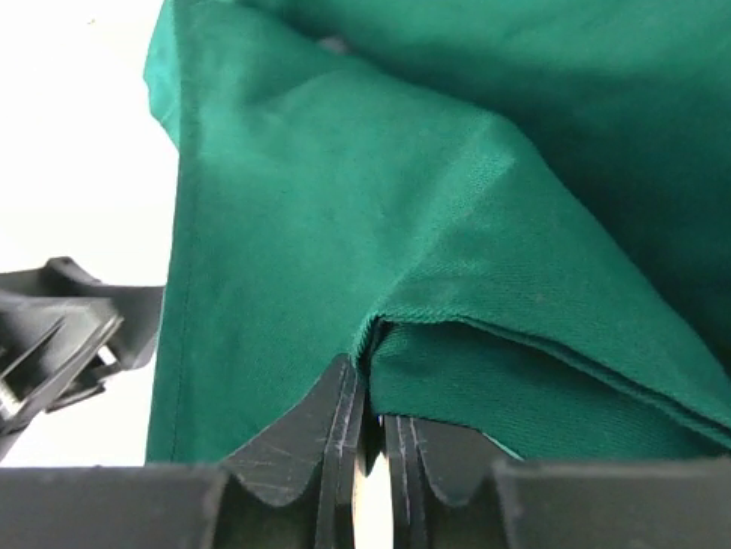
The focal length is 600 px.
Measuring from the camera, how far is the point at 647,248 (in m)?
0.177

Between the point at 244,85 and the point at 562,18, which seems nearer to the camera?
the point at 562,18

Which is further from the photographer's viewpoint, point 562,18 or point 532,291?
point 562,18

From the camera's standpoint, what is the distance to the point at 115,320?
1.116 ft

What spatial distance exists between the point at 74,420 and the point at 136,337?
465mm

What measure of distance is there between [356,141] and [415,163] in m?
0.027

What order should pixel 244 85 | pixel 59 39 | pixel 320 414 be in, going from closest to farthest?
pixel 320 414
pixel 244 85
pixel 59 39

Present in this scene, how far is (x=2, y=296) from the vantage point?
351 mm

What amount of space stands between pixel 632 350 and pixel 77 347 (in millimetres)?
310

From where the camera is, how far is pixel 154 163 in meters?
0.801

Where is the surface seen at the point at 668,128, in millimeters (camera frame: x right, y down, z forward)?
(80, -39, 155)

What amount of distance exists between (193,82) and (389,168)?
105 mm

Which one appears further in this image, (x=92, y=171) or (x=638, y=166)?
(x=92, y=171)

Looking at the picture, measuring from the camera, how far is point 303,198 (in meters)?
0.189

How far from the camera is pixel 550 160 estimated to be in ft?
0.626

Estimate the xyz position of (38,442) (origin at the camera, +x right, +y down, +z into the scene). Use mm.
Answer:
(-416, 214, 753)

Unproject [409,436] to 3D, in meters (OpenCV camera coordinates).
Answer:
(0.007, 0.024, 0.089)

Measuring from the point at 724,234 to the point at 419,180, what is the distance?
0.082 m

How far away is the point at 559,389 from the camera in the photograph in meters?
0.116

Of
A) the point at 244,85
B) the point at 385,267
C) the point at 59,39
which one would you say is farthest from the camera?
the point at 59,39

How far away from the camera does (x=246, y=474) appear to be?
7.3cm

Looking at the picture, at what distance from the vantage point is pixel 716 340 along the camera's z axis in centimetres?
17.1

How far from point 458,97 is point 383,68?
0.154 ft
